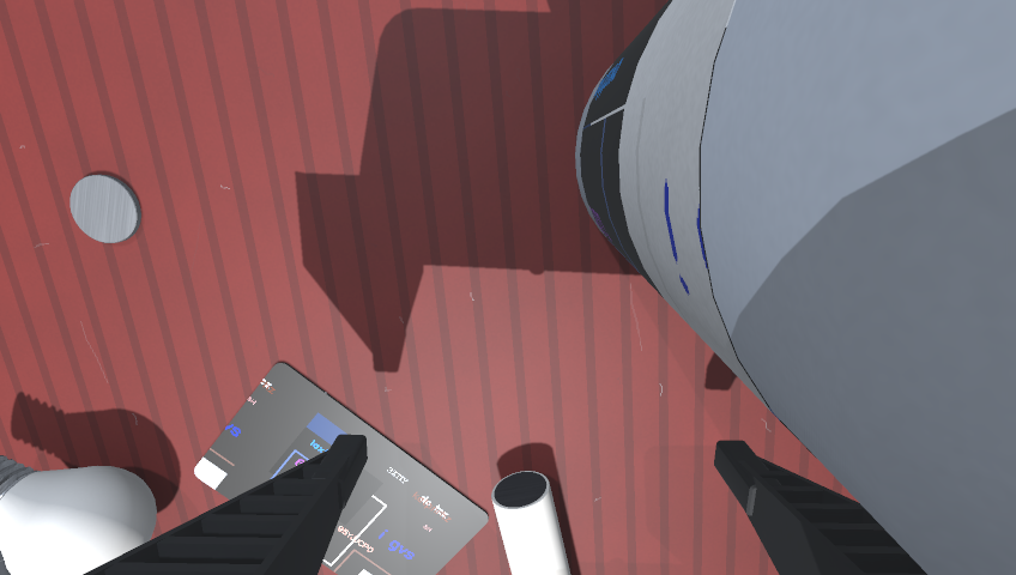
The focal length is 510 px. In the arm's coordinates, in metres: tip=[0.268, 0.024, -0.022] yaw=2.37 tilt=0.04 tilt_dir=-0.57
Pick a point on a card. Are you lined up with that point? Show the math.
Card: pixel (385, 501)
Where the gripper would land: (539, 408)
Offset right in the image ~ -0.050 m
Offset up in the image ~ -0.035 m
Image right, in the arm's axes = (cos(yaw), sin(yaw)) = (cos(2.37), sin(2.37)) = (-0.717, 0.697)
Image up, in the arm's axes = (-sin(yaw), cos(yaw)) = (-0.697, -0.717)
Move = offset right * image right + offset up * image up = -0.050 * (-0.717, 0.697) + (-0.035) * (-0.697, -0.717) = (0.060, -0.010) m
New position = tip + move = (0.268, 0.024) + (0.060, -0.010) = (0.328, 0.014) m
Length of the move = sqrt(0.060**2 + (-0.010)**2) = 0.061 m
Lined up (within 0.02 m)? 0.061 >= 0.02, so no
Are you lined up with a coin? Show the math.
Coin: pixel (106, 209)
Where the gripper would land: (539, 408)
Offset right in the image ~ -0.126 m
Offset up in the image ~ 0.060 m
Image right, in the arm's axes = (cos(yaw), sin(yaw)) = (cos(2.37), sin(2.37)) = (-0.717, 0.697)
Image up, in the arm's axes = (-sin(yaw), cos(yaw)) = (-0.697, -0.717)
Move = offset right * image right + offset up * image up = -0.126 * (-0.717, 0.697) + 0.060 * (-0.697, -0.717) = (0.049, -0.131) m
New position = tip + move = (0.268, 0.024) + (0.049, -0.131) = (0.317, -0.107) m
Length of the move = sqrt(0.049**2 + (-0.131)**2) = 0.140 m
Lined up (within 0.02 m)? 0.140 >= 0.02, so no
